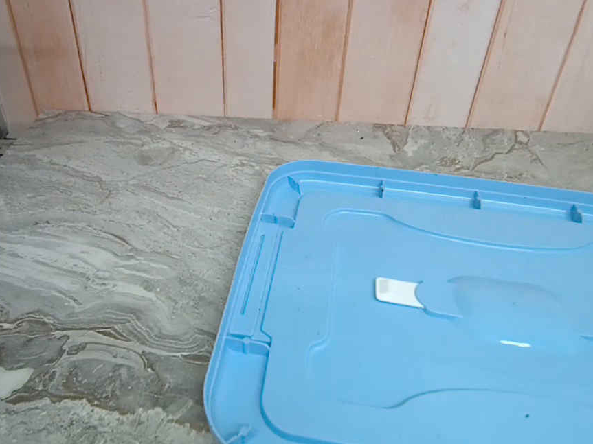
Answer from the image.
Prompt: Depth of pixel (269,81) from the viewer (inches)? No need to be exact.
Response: around 18 inches

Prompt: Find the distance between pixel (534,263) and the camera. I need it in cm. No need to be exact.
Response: around 32 centimetres

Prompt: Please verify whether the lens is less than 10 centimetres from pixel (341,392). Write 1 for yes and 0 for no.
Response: 0

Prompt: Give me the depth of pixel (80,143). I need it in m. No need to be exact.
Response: around 0.41 metres

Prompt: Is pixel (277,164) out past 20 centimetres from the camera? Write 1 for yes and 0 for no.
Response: 1

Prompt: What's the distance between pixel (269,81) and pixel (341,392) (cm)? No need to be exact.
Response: around 32 centimetres

